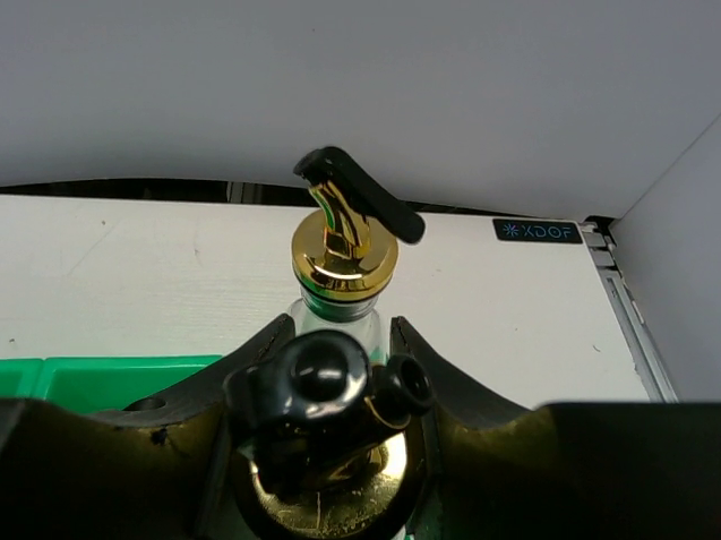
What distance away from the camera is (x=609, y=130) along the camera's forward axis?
45.9cm

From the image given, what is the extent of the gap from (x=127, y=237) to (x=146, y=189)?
8.7cm

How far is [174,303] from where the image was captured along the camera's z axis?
42.2 centimetres

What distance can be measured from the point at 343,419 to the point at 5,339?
43.7 cm

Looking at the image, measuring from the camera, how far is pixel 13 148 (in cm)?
46.5

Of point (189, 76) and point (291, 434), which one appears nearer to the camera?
point (291, 434)

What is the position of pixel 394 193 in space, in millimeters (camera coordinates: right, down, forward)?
(41, -93, 539)

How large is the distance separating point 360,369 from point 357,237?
6.4 cm

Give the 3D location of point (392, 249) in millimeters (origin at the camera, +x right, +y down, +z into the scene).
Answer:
(10, -7, 146)

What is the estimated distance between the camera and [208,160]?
49.6cm

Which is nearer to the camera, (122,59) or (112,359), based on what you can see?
(112,359)

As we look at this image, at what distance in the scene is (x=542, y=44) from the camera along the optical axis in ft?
1.269

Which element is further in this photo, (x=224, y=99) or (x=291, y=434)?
(x=224, y=99)

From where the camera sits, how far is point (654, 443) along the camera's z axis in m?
0.031

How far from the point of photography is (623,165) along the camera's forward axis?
0.496 m

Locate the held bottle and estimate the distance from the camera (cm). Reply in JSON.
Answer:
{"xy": [325, 463], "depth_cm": 7.7}

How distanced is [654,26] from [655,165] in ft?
0.562

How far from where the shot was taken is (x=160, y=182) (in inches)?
20.60
